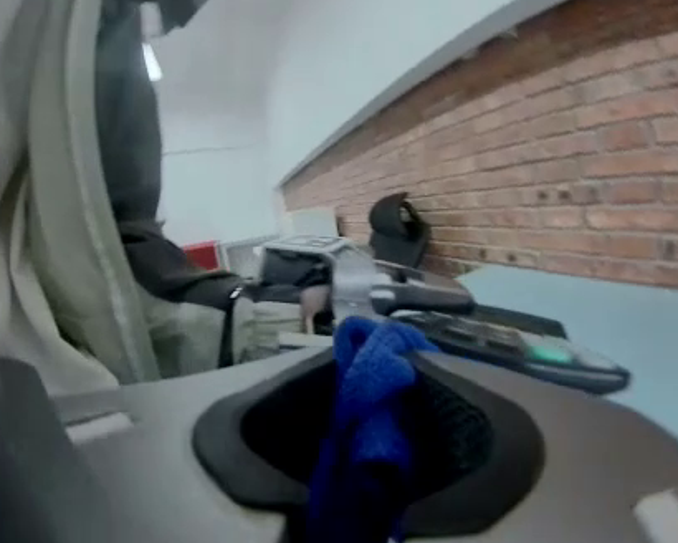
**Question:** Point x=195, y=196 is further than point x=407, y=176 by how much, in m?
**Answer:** 2.183 meters

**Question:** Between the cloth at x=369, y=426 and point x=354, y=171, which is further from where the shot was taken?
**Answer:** point x=354, y=171

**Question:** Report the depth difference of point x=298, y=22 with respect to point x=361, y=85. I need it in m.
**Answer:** 0.425 meters

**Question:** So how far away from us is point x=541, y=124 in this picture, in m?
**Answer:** 0.440 meters

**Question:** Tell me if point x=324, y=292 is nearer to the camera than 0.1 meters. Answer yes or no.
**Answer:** no

